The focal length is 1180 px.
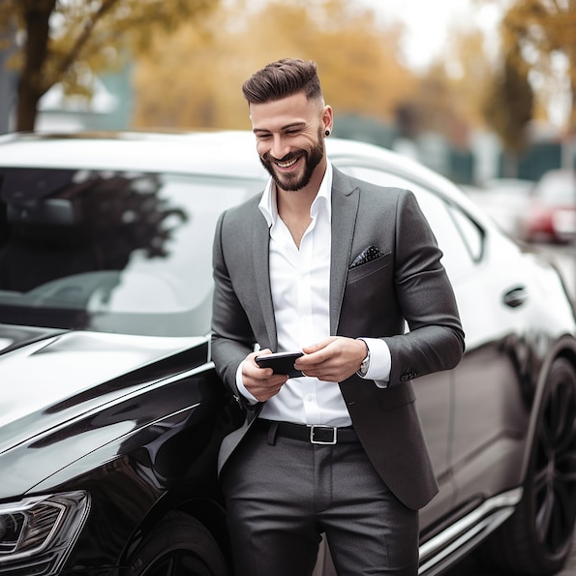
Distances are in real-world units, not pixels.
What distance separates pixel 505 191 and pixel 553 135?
26.1 metres

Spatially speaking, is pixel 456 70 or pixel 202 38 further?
pixel 456 70

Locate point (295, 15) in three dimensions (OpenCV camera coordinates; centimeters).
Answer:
(19, -688, 2978)

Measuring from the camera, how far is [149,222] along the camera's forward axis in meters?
3.88

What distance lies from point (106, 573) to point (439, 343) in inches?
36.3

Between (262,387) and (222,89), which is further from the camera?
(222,89)

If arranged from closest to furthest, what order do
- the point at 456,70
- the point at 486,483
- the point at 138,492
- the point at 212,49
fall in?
the point at 138,492
the point at 486,483
the point at 212,49
the point at 456,70

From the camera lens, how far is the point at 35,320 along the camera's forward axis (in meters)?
3.47

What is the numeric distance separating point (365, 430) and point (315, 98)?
79cm

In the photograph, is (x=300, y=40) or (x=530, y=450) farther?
(x=300, y=40)

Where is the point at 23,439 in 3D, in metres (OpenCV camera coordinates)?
(-0.56, 0.32, 2.52)

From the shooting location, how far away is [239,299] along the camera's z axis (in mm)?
2941

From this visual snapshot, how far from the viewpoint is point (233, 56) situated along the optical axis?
30746 millimetres

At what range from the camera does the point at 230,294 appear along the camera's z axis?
9.79 ft

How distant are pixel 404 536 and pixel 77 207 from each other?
176cm

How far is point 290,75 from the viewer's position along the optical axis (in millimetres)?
2735

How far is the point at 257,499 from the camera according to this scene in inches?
112

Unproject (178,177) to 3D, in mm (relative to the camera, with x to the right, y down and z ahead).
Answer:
(-350, -353, 3785)

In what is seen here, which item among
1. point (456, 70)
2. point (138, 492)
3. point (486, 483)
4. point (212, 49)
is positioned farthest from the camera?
point (456, 70)

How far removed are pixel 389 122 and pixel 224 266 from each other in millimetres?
51510

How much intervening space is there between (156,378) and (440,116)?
52208 mm

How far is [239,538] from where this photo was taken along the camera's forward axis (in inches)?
114

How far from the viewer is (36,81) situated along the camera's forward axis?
24.0ft
